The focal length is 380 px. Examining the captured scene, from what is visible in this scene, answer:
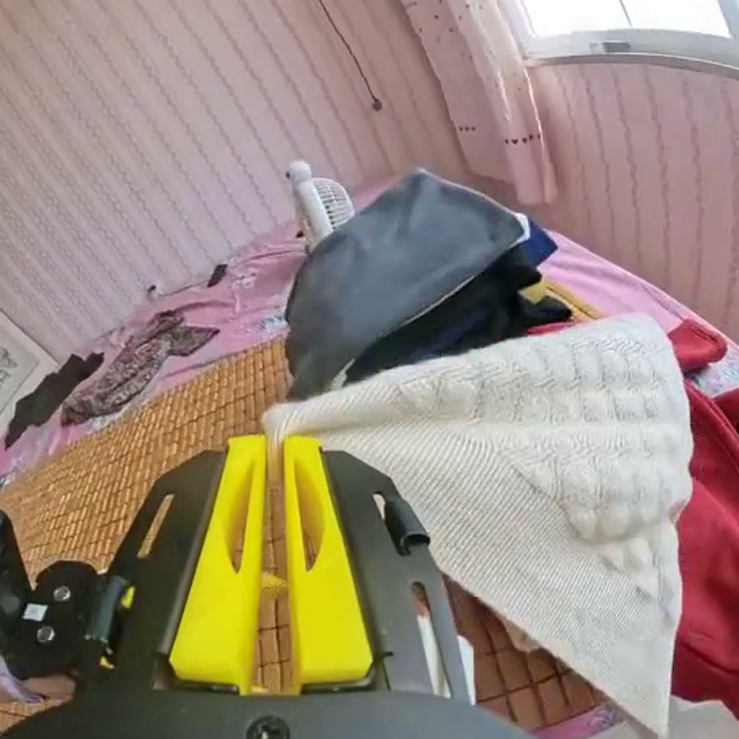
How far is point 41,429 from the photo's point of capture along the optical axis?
3.975ft

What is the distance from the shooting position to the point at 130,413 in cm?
101.4

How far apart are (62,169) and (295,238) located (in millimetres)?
1276

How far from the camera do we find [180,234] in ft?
5.767

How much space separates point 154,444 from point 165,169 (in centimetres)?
146.5

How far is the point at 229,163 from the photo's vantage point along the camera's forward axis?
1663 millimetres

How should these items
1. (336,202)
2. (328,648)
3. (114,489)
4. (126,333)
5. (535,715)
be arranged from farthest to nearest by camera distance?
(126,333) → (336,202) → (114,489) → (535,715) → (328,648)

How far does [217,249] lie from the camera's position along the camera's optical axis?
6.096 ft

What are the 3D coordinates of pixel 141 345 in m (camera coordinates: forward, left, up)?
(1.254, 0.840, 0.113)

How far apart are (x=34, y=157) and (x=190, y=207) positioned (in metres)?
0.897

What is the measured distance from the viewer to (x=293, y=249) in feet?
4.869

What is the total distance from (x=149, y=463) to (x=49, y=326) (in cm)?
169.0

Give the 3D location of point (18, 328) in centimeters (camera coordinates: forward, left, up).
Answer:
(162.1, 203.6, 34.6)

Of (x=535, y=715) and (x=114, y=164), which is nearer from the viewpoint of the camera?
(x=535, y=715)

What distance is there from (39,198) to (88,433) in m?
1.409

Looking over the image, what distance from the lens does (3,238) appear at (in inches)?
54.59

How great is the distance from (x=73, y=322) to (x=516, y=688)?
2.443 metres

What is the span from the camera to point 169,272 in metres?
1.831

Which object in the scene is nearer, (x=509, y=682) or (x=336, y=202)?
(x=509, y=682)

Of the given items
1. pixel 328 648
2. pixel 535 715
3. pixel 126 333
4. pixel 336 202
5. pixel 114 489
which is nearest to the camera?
pixel 328 648

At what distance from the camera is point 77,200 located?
1480 millimetres

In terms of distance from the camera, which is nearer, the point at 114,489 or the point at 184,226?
the point at 114,489

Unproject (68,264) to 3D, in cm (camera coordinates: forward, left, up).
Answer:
(160.6, 157.0, 65.0)
